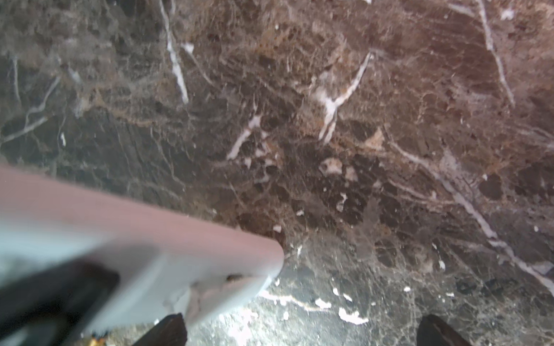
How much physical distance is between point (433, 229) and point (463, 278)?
3.7cm

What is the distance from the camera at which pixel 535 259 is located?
144 millimetres

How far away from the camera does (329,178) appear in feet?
0.575

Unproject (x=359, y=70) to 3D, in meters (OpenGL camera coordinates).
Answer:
(0.062, 0.071, -0.180)

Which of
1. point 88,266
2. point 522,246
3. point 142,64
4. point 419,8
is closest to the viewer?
point 88,266

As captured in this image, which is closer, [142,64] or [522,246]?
[522,246]

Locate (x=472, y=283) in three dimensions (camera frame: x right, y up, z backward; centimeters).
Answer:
(13.6, -7.2, -14.9)

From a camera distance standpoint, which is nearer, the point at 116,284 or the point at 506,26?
the point at 116,284

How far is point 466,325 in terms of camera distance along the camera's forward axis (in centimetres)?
14.7

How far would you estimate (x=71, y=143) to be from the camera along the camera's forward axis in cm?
21.7

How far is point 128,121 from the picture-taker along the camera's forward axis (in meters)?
0.210

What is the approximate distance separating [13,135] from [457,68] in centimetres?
35.8

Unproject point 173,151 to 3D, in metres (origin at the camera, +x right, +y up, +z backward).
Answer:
(-0.080, 0.015, -0.200)

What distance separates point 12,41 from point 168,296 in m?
0.273

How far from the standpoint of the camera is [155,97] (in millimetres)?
208

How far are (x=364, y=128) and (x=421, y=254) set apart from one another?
0.093m

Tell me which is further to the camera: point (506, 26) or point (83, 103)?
point (83, 103)

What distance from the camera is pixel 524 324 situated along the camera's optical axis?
14.0cm

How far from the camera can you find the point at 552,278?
0.140 metres

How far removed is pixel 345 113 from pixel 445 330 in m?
0.140

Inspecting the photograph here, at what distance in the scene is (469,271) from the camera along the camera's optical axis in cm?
15.1

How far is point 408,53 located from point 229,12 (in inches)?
5.60

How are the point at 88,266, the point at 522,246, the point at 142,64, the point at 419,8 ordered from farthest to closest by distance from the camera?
the point at 142,64
the point at 419,8
the point at 522,246
the point at 88,266
